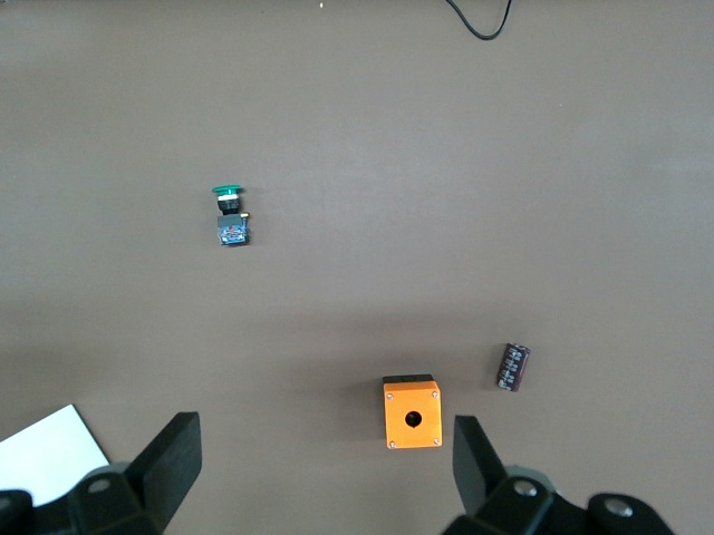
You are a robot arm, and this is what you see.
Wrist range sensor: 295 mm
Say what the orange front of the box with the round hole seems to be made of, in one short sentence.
It seems to be made of plastic.
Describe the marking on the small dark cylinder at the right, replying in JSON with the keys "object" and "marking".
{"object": "small dark cylinder", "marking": "rows of small pale printed characters"}
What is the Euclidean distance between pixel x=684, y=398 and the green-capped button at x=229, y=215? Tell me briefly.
roughly 695 mm
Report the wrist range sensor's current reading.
295 mm
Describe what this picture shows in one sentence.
A plain grey-brown surface holds an orange box with a dark round hole, a small dark cylinder and a green-topped switch-like part, with black gripper fingers at the bottom and a white object in the lower left corner.
